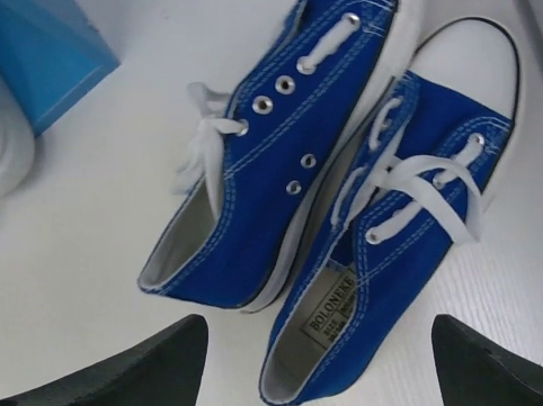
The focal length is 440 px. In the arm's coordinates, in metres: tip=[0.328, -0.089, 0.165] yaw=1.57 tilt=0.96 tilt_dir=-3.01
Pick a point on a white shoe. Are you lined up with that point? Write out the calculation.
White shoe: pixel (0, 134)
Where the gripper would land if lowered straight down: (350, 313)
Offset right in the picture ≈ -0.243 m
Offset up in the picture ≈ 0.117 m
Picture right, in the arm's axes = (cos(yaw), sin(yaw)) = (cos(1.57), sin(1.57)) = (0.001, 1.000)
Picture up, in the arm's axes = (-sin(yaw), cos(yaw)) = (-1.000, 0.001)
Move = offset right × picture right + offset up × picture up = -0.243 × (0.001, 1.000) + 0.117 × (-1.000, 0.001) = (-0.117, -0.243) m
Target = tip + move = (0.328, -0.089) + (-0.117, -0.243) = (0.211, -0.332) m
Distance to move = √((-0.117)² + (-0.243)²) = 0.270 m
Lined up (within 0.02 m)? 0.270 ≥ 0.02, so no
